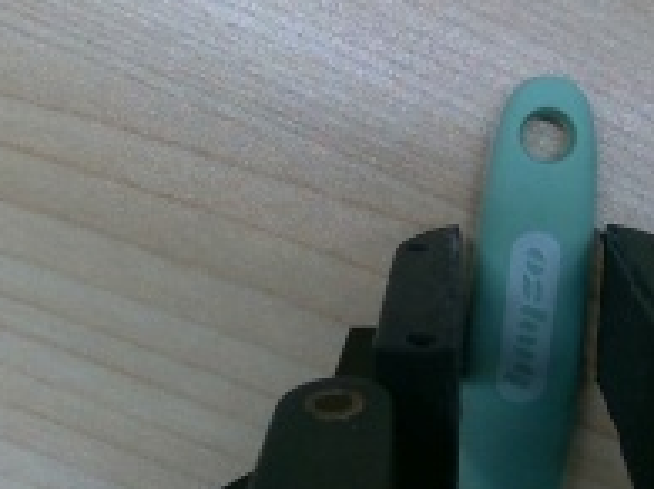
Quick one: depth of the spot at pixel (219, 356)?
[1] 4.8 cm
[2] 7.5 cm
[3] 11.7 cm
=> 3
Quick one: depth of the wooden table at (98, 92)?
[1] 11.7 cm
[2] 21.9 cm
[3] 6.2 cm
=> 1
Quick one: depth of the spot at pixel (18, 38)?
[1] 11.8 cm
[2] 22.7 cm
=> 1
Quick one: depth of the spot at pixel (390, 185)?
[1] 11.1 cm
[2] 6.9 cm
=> 1
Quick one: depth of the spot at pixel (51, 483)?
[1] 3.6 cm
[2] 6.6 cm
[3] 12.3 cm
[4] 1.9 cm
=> 3
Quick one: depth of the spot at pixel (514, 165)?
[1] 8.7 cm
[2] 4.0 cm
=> 1
